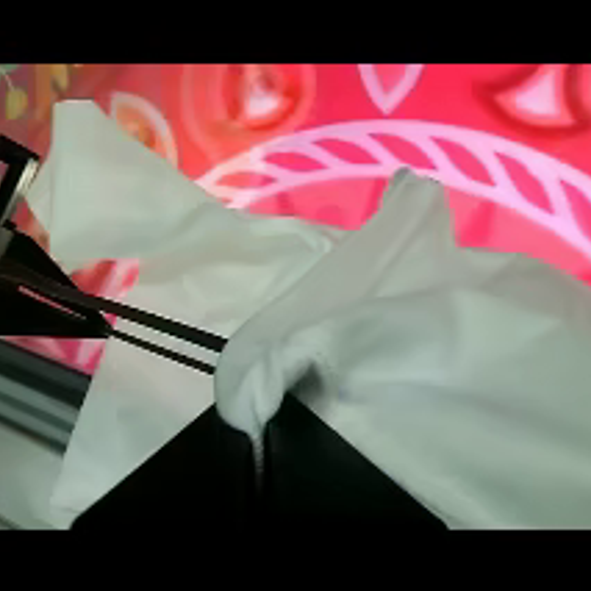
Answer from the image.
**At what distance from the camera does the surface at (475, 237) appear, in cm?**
It's 42.2 centimetres away.

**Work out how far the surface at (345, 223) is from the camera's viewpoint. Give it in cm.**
45.6 centimetres from the camera.

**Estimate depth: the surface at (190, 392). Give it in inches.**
About 19.5 inches.

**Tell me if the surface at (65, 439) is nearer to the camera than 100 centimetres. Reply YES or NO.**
YES.

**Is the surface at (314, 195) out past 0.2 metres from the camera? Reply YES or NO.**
YES.

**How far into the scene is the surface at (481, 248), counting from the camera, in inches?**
About 16.2 inches from the camera.

